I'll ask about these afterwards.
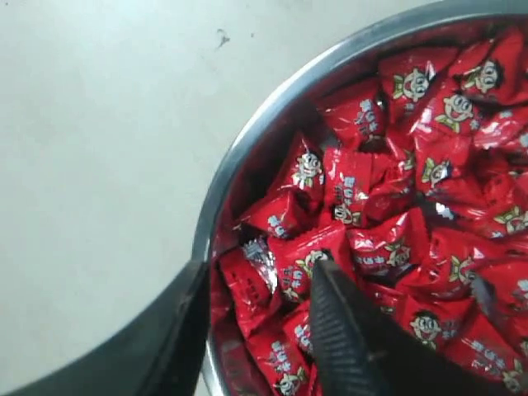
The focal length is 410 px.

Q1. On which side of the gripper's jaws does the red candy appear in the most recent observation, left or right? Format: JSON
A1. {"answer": "right"}

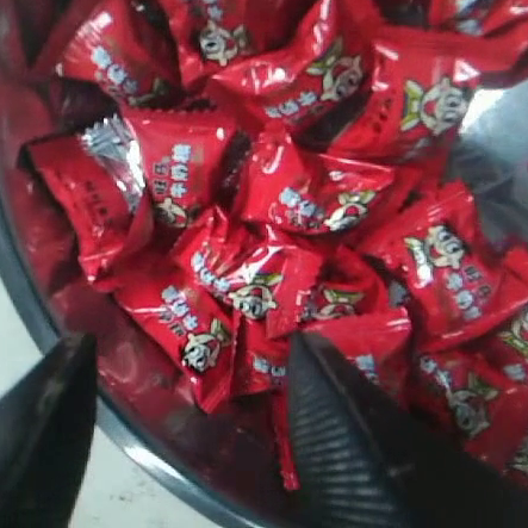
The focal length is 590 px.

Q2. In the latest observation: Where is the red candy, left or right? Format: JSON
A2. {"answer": "left"}

